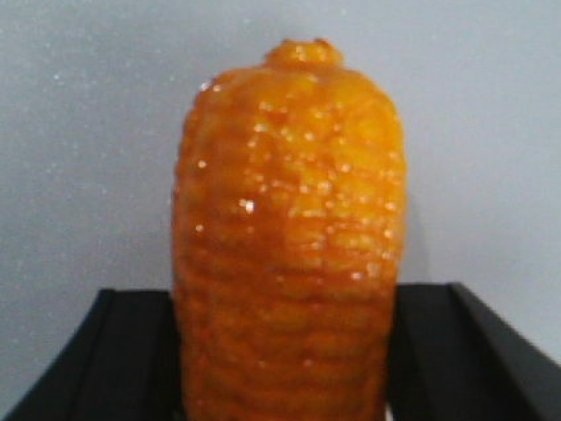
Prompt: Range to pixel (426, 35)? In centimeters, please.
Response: 14.9 centimetres

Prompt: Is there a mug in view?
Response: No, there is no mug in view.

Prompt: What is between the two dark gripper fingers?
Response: An orange toy corn cob.

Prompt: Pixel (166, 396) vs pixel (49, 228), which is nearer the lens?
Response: Pixel (166, 396)

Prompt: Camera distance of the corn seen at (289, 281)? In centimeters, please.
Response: 9.8 centimetres

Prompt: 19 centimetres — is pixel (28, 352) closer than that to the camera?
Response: Yes

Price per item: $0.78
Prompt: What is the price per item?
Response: The price per item is $0.78.

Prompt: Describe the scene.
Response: A shiny orange object shaped like a corn cob, with rows of bumpy kernels, fills the middle of the view. Two dark gripper fingers sit on either side of it at the bottom. The background is a plain, pale grey surface.

